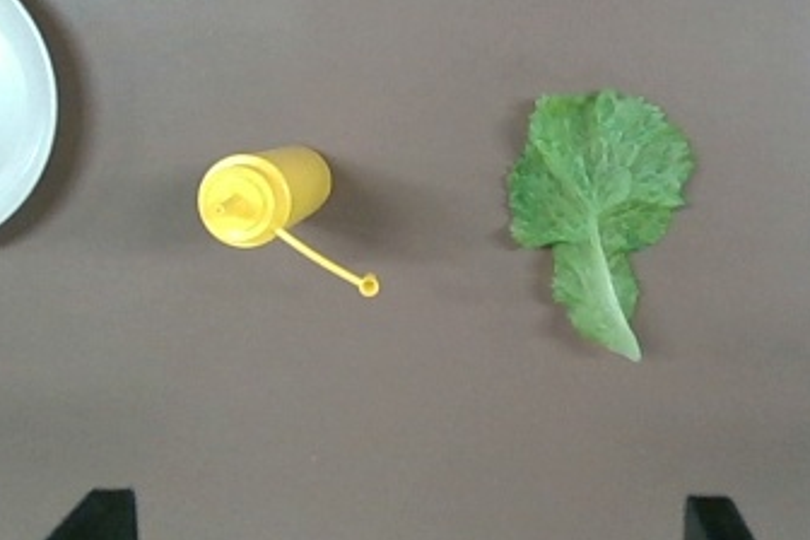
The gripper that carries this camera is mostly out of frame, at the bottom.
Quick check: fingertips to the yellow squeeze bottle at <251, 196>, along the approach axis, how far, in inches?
Something like 12.0 in.
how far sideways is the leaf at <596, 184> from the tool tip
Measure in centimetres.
It's 8.8 cm to the right.
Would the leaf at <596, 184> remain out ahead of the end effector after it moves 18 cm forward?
yes
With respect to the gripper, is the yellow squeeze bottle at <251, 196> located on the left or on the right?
Left.
